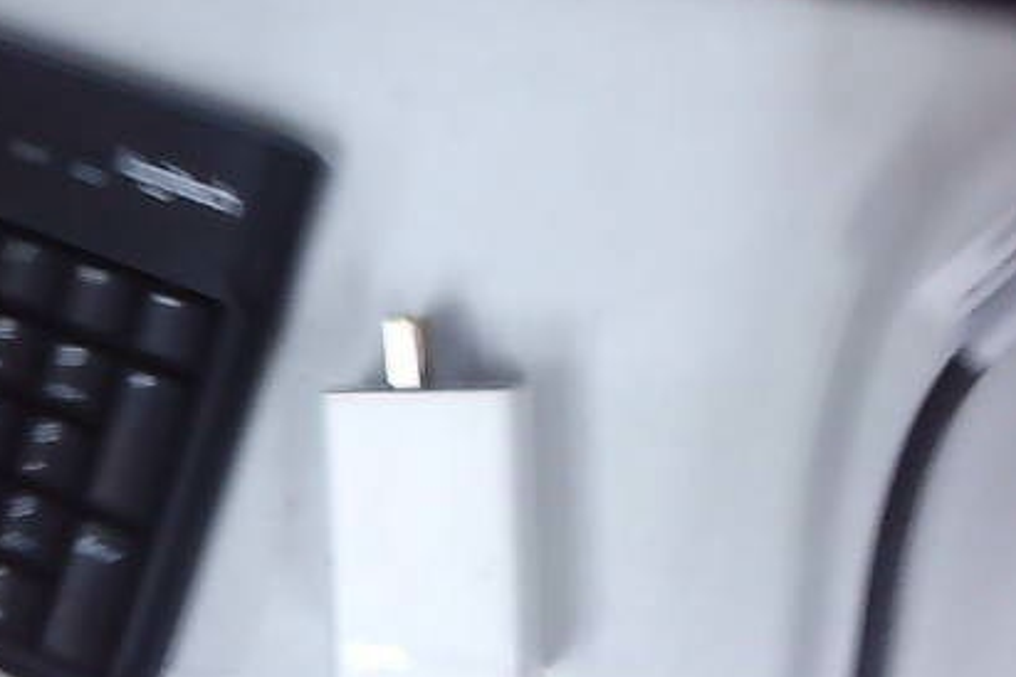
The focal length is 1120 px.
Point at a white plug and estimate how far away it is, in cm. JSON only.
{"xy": [423, 460], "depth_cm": 23.4}
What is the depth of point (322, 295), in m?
0.267
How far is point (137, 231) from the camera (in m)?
0.259
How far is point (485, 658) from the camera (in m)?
0.233
